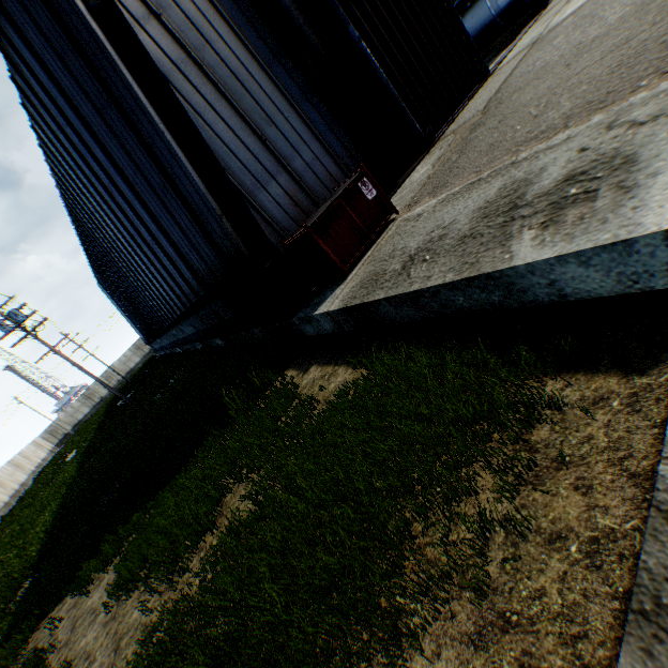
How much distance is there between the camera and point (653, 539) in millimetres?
1617

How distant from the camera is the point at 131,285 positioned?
22099mm

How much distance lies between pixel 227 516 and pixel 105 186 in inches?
478

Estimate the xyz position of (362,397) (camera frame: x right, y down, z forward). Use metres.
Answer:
(0.37, 0.83, 4.47)

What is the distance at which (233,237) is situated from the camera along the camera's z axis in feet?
22.0

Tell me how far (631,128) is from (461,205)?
6.51 ft

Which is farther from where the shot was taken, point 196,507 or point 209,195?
point 209,195

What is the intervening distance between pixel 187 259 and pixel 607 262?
1006cm

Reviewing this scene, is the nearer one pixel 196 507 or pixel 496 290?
pixel 496 290

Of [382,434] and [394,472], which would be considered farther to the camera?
[382,434]

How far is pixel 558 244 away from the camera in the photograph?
9.23ft

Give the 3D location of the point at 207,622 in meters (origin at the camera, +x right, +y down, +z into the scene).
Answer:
(-1.27, 2.90, 3.45)

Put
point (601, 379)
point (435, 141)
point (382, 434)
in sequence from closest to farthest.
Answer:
point (601, 379) → point (382, 434) → point (435, 141)

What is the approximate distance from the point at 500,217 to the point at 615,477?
9.34 feet

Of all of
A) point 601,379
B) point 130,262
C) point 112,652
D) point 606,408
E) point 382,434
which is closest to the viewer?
point 606,408

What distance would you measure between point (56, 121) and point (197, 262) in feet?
24.1

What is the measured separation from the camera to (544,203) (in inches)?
134

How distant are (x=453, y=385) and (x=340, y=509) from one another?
5.09 feet

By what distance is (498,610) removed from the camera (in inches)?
78.1

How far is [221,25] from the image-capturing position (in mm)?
7215

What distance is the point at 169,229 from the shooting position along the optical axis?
381 inches

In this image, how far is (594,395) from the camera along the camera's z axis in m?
2.46

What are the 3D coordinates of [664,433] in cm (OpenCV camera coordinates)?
(196, 59, 202)
